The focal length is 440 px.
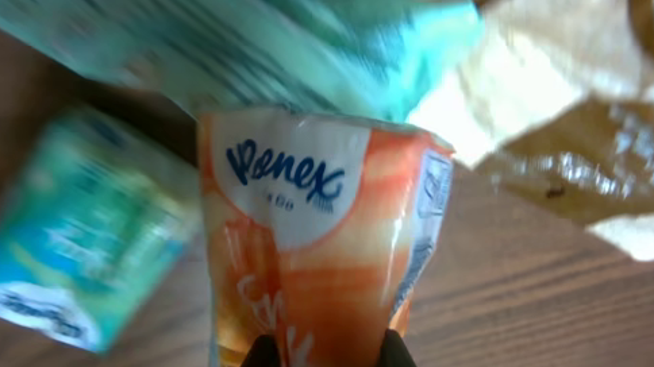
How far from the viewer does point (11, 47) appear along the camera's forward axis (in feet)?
0.422

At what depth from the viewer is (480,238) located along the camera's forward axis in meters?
0.193

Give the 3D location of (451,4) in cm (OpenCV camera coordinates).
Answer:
(3.3, -4.7, 11.8)

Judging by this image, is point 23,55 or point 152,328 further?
point 152,328

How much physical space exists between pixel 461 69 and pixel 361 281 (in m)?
0.091

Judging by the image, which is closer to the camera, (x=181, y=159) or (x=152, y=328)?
(x=181, y=159)

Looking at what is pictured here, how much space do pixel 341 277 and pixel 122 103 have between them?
0.338 ft

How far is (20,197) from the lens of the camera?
0.407 ft

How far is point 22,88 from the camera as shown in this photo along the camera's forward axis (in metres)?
0.134

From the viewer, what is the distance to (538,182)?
0.178 meters

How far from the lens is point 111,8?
103 mm

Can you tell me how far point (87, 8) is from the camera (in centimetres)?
10.4

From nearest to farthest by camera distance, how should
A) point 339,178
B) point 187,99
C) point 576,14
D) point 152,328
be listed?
point 339,178 → point 187,99 → point 576,14 → point 152,328

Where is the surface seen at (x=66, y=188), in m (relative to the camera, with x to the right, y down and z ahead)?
(-0.074, 0.001, 0.122)

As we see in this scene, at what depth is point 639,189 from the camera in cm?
16.4

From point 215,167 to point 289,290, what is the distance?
2.9 centimetres

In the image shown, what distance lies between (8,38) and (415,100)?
12.0 cm

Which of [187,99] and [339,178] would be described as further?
[187,99]

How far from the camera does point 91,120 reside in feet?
0.419

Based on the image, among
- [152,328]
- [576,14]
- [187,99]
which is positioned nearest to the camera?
[187,99]

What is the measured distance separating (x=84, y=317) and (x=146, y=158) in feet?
0.195

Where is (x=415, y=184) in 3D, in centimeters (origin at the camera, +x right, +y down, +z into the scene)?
(1.6, 0.0, 8.2)
